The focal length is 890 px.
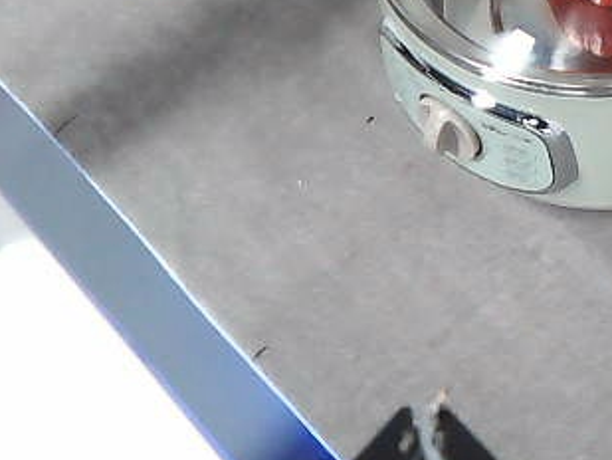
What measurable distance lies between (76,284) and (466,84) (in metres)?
0.292

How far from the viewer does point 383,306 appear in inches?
19.98

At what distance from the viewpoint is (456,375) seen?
47.7cm

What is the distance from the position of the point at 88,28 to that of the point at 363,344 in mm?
319

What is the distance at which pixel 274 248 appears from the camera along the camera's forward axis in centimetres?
54.5

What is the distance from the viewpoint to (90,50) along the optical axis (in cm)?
65.4

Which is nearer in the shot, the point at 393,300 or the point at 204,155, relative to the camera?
the point at 393,300

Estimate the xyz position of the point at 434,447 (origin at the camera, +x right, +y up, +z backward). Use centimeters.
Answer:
(1.6, -2.8, -11.1)

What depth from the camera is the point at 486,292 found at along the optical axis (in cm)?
49.0

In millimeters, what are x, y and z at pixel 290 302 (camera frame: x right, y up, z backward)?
(-9, -42, -527)

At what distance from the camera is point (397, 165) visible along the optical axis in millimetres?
541

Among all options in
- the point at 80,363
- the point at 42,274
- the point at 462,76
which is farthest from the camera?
the point at 42,274

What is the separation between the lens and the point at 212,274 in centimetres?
55.0

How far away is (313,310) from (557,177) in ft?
0.549

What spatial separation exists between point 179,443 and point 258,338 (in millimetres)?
72

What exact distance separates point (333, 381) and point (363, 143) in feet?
0.494

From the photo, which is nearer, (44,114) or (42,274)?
(42,274)

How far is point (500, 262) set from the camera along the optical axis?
1.622ft

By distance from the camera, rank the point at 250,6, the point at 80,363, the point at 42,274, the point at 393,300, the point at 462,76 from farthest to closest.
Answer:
the point at 250,6, the point at 42,274, the point at 80,363, the point at 393,300, the point at 462,76

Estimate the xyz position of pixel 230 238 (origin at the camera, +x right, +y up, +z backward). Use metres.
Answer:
(-0.045, -0.006, -0.557)

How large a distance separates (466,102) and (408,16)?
5.0 cm

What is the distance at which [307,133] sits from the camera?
571 millimetres
